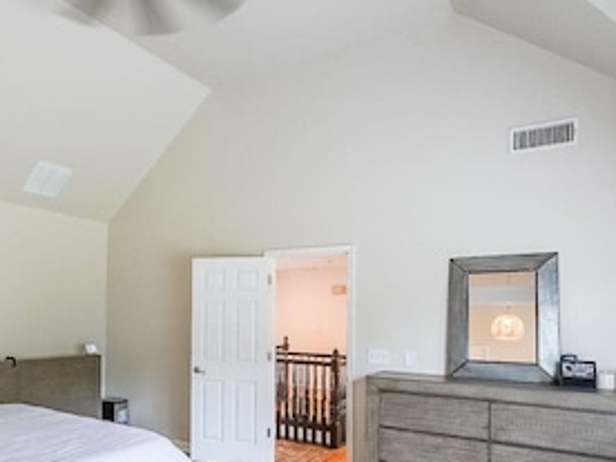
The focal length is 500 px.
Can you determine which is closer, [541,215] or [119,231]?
[541,215]

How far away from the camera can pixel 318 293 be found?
9438 mm

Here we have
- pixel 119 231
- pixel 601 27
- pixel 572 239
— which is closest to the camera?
pixel 601 27

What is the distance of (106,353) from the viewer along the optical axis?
560cm

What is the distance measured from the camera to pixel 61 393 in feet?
15.5

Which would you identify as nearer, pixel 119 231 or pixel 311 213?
pixel 311 213

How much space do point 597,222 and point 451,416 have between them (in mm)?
1579

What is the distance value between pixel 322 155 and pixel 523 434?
2710 millimetres

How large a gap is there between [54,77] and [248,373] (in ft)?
9.98

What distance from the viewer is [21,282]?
4774mm

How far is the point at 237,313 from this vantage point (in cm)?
476

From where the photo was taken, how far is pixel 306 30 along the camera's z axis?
4.28 metres

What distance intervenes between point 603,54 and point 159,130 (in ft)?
11.7

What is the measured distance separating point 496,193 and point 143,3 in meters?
2.79

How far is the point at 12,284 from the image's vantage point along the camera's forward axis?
4683 millimetres

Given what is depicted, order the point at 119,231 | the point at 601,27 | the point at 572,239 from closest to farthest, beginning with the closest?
the point at 601,27, the point at 572,239, the point at 119,231

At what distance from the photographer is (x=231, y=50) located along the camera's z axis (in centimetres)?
447

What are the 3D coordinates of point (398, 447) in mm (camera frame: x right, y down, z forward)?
(620, 1600, 3646)

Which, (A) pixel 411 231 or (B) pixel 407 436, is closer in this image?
(B) pixel 407 436

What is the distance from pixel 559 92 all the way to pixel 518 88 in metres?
0.25

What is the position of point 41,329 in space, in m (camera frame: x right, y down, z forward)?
(-2.92, 1.05, 4.90)

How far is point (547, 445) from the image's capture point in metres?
3.28

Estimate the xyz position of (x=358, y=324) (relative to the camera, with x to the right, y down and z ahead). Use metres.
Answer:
(0.37, 0.84, 4.38)
